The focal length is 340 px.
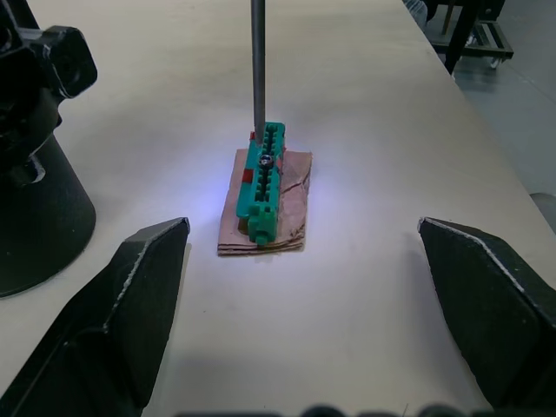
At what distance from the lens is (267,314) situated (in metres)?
0.095

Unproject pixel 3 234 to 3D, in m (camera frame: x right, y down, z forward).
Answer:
(-0.069, 0.007, 0.084)

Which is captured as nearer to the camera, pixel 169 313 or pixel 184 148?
pixel 169 313

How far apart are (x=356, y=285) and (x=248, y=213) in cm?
3.8

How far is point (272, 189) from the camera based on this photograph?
103mm

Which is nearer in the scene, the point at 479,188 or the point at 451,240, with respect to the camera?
the point at 451,240

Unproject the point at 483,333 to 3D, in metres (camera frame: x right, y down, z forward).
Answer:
(0.043, 0.027, 0.071)

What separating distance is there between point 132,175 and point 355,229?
0.087 m

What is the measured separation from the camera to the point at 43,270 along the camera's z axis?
97mm

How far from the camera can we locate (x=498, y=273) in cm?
6.7

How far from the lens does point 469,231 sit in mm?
81

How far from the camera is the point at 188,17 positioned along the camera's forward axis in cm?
24.5

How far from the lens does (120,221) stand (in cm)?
11.7

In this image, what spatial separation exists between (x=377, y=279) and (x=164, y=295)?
0.061 m

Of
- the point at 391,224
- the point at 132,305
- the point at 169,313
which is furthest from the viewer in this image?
the point at 391,224

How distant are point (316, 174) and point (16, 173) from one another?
0.093 metres

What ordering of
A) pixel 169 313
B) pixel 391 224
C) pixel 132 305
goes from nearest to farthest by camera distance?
1. pixel 132 305
2. pixel 169 313
3. pixel 391 224

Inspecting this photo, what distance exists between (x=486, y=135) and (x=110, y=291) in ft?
0.522

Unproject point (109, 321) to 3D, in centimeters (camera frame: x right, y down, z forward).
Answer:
(-2.9, 2.0, 5.7)

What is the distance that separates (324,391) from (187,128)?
120 mm

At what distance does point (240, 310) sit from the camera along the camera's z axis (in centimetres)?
9.6

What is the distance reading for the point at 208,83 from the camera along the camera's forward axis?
182mm

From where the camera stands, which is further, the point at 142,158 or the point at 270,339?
the point at 142,158
